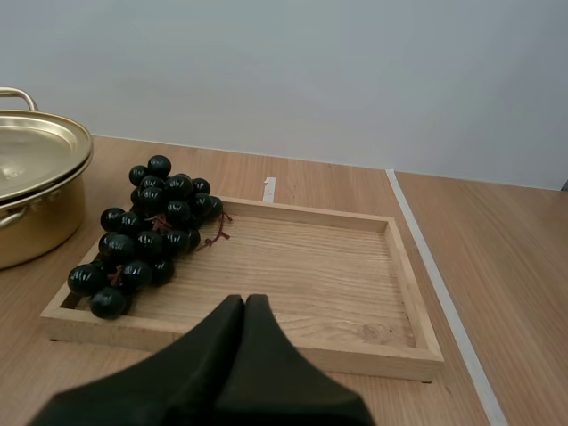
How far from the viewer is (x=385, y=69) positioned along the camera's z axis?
0.412 metres

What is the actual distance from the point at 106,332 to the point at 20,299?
0.085 m

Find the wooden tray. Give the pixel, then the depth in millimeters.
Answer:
[301, 276], 291 millimeters

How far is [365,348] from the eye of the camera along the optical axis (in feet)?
0.737

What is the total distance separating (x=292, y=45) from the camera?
401 mm

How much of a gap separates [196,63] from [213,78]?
2.6 cm

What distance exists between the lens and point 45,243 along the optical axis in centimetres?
27.9

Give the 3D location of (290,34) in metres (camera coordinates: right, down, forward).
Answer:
(0.007, -0.204, 0.394)

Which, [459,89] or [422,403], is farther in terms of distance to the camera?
[459,89]

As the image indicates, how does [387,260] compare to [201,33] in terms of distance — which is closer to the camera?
[387,260]

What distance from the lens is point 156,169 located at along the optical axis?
0.310 meters

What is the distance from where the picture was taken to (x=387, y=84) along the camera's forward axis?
16.58 inches

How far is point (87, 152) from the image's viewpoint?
0.289m

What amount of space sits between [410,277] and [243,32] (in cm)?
32.1

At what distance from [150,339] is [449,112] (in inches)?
16.68

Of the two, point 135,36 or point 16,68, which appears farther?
point 16,68

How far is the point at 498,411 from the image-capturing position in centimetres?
22.2

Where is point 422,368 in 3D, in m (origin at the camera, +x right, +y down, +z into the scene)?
(0.092, 0.104, 0.226)
